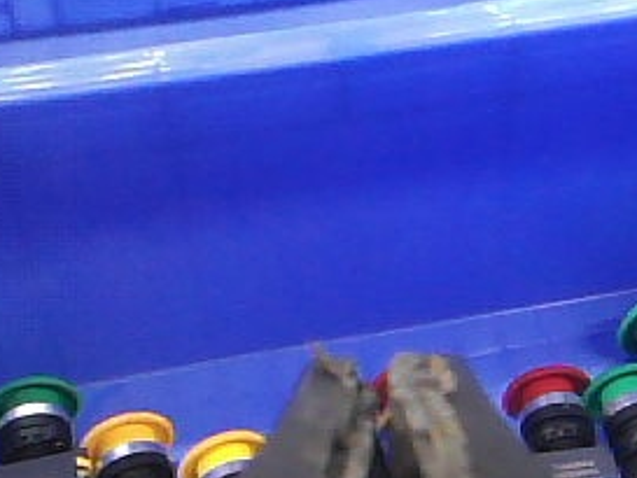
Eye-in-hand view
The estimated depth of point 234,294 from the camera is 497 millimeters.
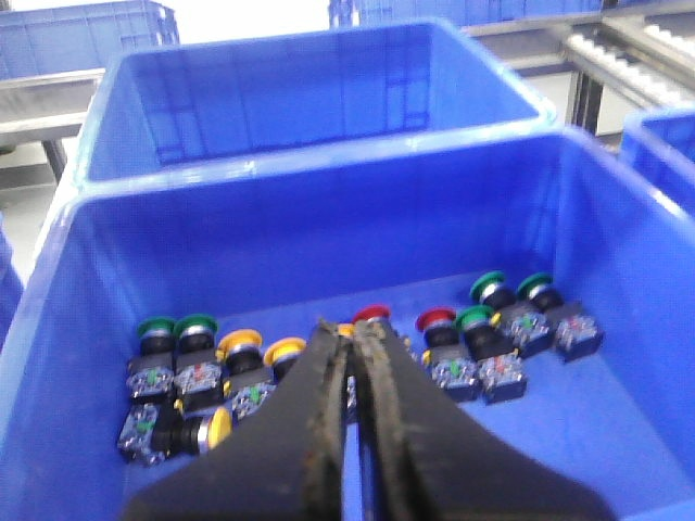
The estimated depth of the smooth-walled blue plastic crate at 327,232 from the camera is 468 millimeters.
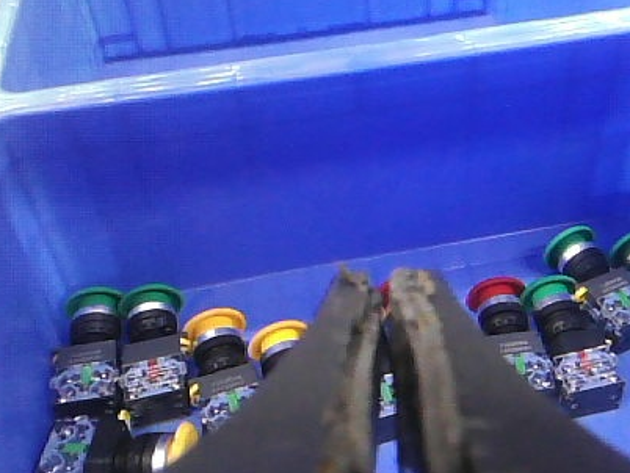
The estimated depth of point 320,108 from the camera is 439 millimeters.
